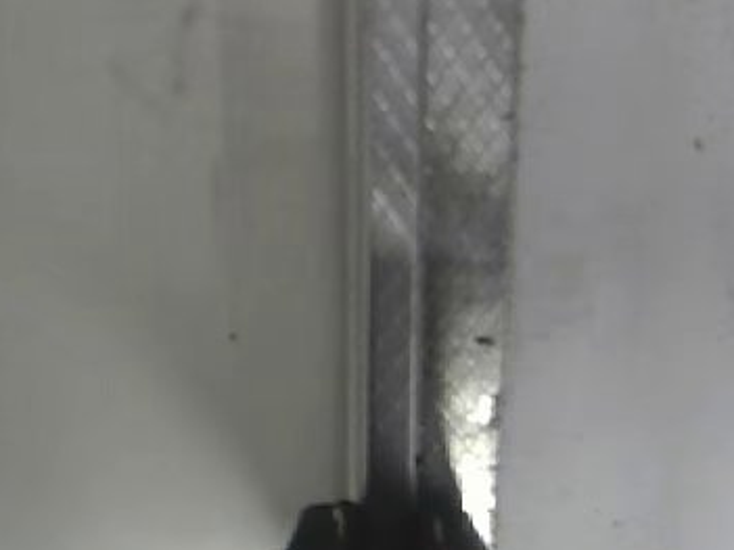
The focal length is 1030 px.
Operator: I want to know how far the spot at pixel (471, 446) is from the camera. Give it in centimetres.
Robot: 12
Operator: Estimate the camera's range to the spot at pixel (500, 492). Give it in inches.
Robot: 5
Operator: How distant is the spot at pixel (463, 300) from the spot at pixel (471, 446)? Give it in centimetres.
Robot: 2
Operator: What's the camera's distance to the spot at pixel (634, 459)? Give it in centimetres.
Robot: 12
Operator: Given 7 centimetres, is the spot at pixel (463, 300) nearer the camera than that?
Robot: No.
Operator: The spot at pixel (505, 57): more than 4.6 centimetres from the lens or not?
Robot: Yes.
